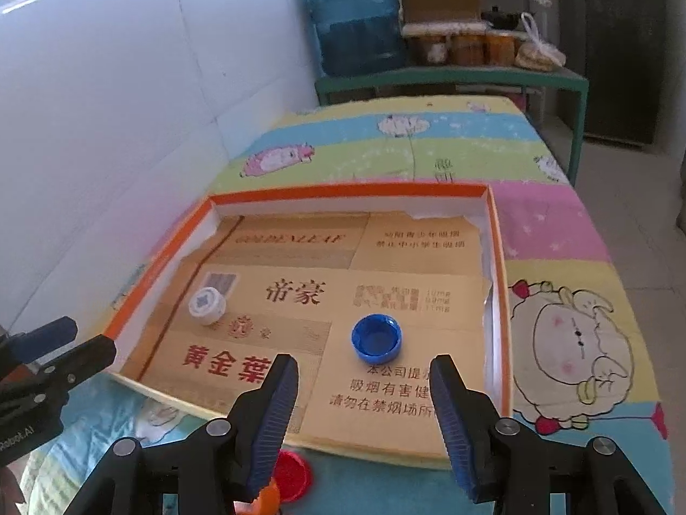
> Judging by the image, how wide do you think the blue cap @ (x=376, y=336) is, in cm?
3.1 cm.
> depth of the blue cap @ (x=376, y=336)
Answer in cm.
21.2 cm.
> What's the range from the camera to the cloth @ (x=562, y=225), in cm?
27.3 cm.
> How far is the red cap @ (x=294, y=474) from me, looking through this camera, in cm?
14.9 cm.
